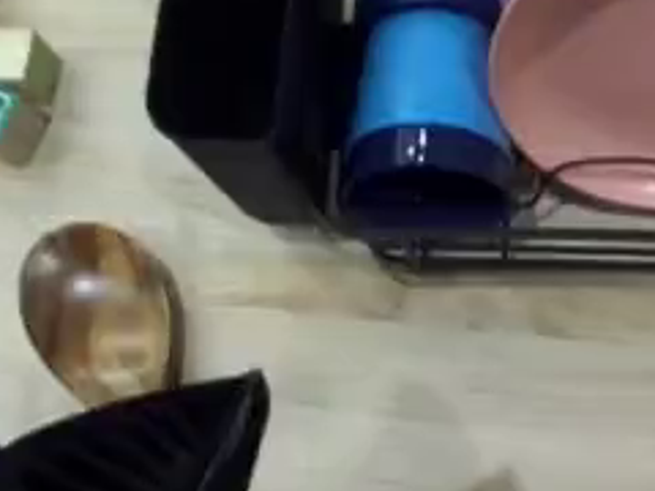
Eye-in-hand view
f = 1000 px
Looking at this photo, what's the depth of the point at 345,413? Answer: I'd estimate 483 millimeters.
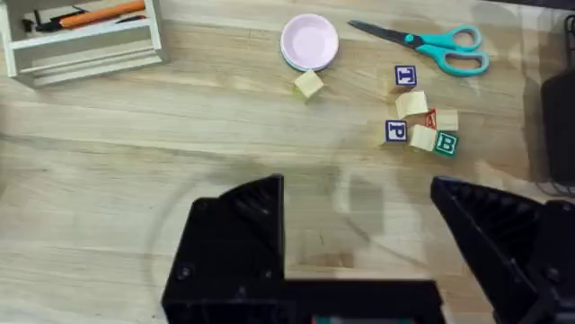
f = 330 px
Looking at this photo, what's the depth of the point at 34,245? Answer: I'd estimate 414 millimeters.
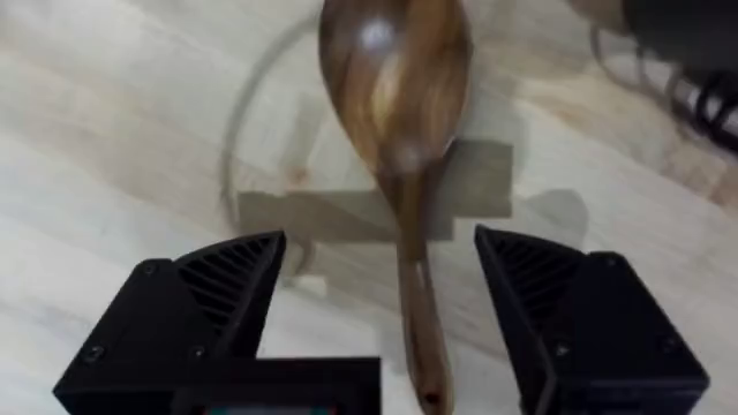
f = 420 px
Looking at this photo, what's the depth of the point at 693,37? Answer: I'd estimate 128 millimeters.
